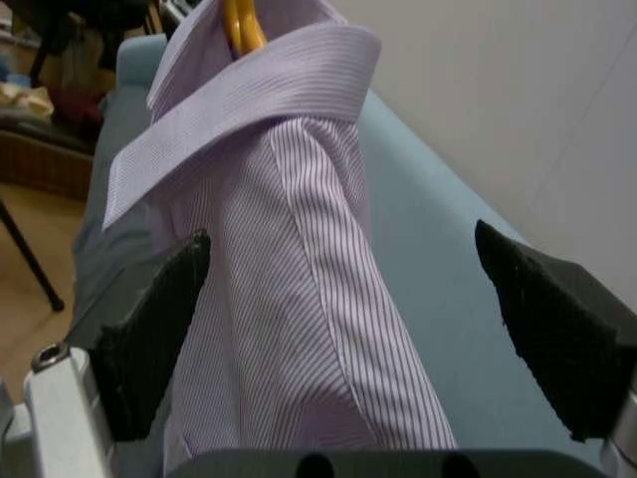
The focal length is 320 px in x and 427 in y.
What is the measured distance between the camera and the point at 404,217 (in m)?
0.719

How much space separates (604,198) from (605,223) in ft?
0.093

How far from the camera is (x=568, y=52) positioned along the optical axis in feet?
1.653

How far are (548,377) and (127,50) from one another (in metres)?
1.441

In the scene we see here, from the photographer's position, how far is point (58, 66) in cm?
166.9

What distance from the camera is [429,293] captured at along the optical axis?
25.11 inches

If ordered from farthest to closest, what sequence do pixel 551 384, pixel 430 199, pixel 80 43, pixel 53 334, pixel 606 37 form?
pixel 80 43, pixel 53 334, pixel 430 199, pixel 606 37, pixel 551 384

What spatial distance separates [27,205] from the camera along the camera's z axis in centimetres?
119.1

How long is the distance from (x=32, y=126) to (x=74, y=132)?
0.122 m

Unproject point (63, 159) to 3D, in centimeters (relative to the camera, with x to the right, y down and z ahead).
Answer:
(-95.9, -23.3, 121.3)

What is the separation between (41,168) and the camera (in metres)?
1.220

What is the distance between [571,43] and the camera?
0.501 m

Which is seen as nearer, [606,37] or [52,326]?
[606,37]

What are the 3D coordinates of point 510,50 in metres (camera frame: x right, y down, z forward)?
(0.352, -0.259, 0.579)

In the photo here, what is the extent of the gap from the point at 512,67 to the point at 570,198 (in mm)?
201

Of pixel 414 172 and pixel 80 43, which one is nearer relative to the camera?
pixel 414 172

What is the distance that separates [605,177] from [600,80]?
0.109 m

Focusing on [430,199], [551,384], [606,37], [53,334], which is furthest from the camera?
[53,334]

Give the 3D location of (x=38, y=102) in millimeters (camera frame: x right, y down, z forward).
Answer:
(-1031, -389, 1187)

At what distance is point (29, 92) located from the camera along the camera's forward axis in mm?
1186

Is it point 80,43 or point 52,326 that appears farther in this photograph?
point 80,43

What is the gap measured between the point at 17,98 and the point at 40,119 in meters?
0.085

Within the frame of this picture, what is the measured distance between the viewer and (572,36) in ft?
1.637
